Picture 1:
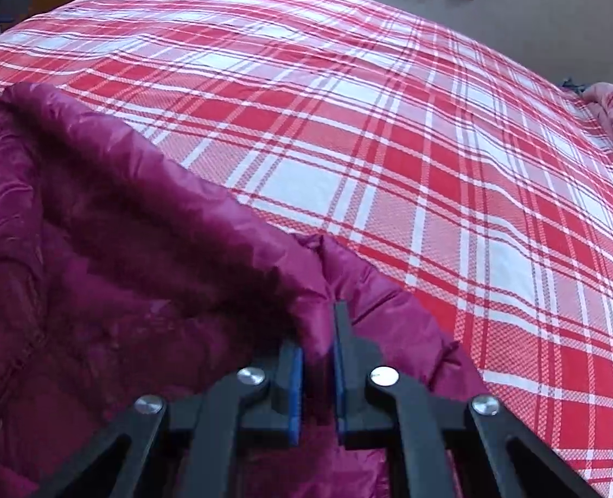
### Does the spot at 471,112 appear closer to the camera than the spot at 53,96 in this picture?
No

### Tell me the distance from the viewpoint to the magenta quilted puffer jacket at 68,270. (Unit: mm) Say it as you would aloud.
One hundred twenty-eight millimetres

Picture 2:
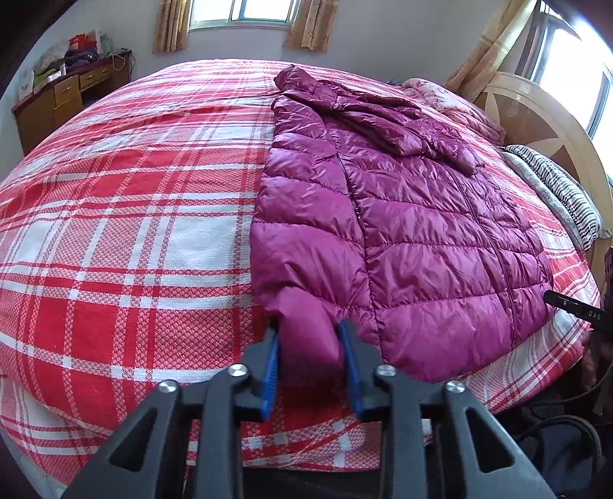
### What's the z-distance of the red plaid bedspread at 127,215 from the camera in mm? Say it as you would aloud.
One hundred thirty-one millimetres

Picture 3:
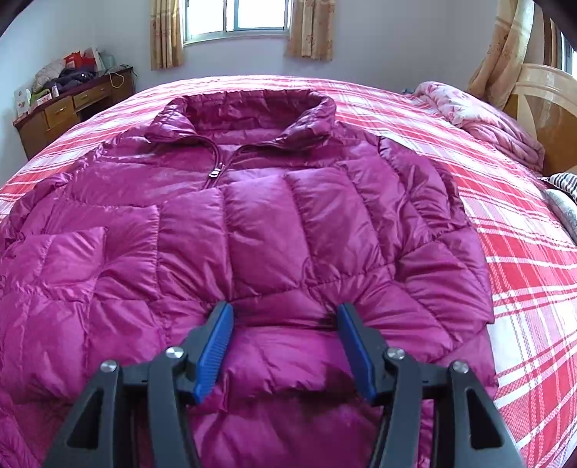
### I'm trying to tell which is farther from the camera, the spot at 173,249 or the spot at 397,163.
The spot at 397,163

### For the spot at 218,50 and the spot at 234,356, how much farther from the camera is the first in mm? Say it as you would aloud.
One thousand four hundred forty-five millimetres

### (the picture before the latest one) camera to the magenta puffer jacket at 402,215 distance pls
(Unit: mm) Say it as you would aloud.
One hundred seventy-seven millimetres

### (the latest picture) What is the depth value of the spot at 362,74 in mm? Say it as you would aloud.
One thousand five hundred sixty-seven millimetres

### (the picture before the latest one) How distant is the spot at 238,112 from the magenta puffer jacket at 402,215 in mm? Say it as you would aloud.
Two hundred seventy-eight millimetres

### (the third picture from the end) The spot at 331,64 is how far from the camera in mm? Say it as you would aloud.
Three hundred fifty-six millimetres

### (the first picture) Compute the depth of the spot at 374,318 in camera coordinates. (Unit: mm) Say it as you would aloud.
One hundred thirty-four millimetres

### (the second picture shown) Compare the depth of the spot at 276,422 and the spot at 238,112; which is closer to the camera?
The spot at 276,422

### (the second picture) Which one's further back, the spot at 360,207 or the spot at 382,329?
The spot at 360,207

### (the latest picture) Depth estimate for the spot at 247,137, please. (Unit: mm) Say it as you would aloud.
Two hundred fifty-six millimetres

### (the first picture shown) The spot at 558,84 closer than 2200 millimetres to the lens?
Yes

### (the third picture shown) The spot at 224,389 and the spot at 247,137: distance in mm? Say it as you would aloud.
Two hundred fifty-two millimetres

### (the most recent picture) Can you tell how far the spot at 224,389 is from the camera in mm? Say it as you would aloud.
Seventy-three millimetres

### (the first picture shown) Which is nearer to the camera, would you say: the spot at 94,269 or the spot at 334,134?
The spot at 94,269

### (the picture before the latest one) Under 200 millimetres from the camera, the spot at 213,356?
Yes

